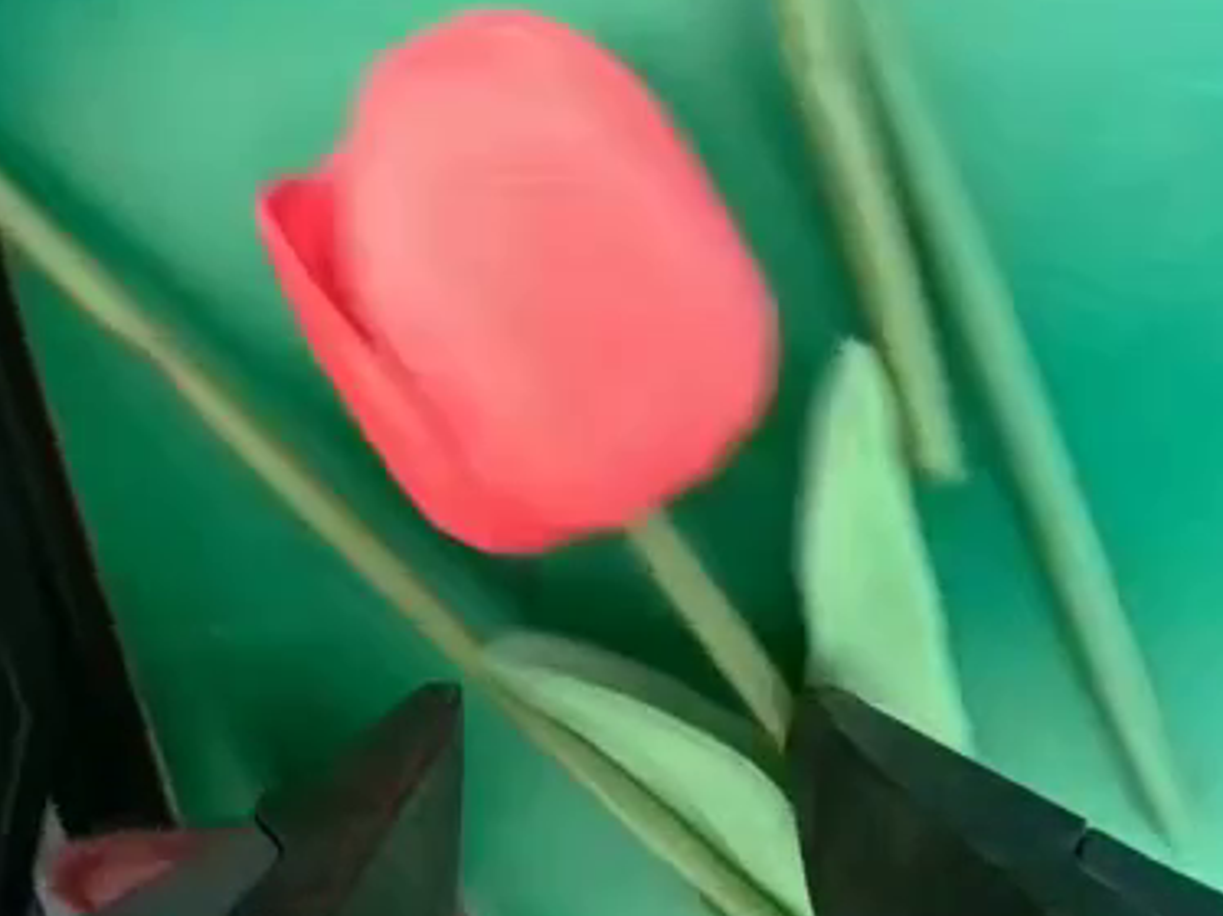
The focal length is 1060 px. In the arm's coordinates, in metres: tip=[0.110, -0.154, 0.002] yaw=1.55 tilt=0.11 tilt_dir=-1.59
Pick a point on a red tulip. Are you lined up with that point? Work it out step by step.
Red tulip: pixel (524, 289)
Spot straight below the gripper: (600, 686)
Error right in the picture ≈ -0.008 m
Error up in the picture ≈ 0.044 m
Picture right, in the arm's axes = (cos(yaw), sin(yaw)) = (cos(1.55), sin(1.55)) = (0.021, 1.000)
Picture up, in the arm's axes = (-sin(yaw), cos(yaw)) = (-1.000, 0.021)
Move = error right × picture right + error up × picture up = -0.008 × (0.021, 1.000) + 0.044 × (-1.000, 0.021) = (-0.044, -0.007) m
Target = tip + move = (0.110, -0.154) + (-0.044, -0.007) = (0.066, -0.161) m
Length of the move = √((-0.044)² + (-0.007)²) = 0.045 m
Lined up (within 0.02 m)? 0.045 ≥ 0.02, so no
